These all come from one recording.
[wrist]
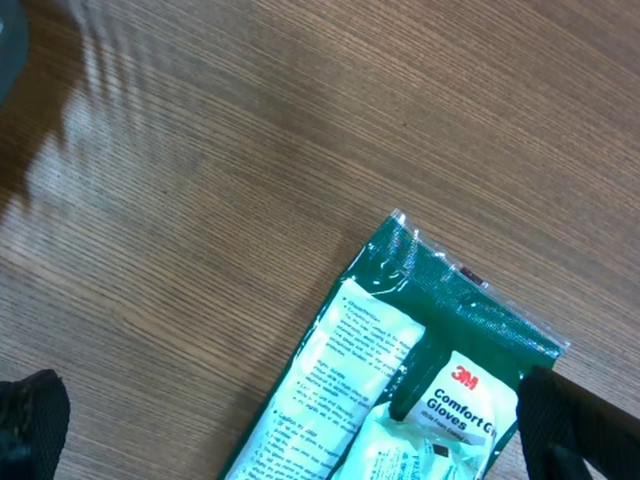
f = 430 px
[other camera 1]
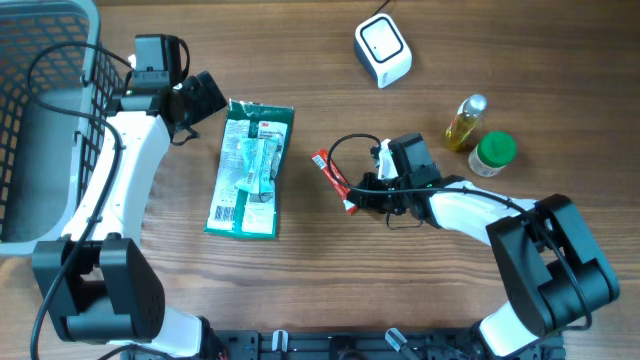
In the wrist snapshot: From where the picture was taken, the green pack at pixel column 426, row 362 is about 239 mm away.
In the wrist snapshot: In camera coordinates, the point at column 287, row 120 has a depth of 242 mm.
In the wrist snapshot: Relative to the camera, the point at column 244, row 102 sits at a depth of 237 mm.
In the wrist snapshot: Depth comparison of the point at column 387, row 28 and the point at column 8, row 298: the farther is the point at column 387, row 28.
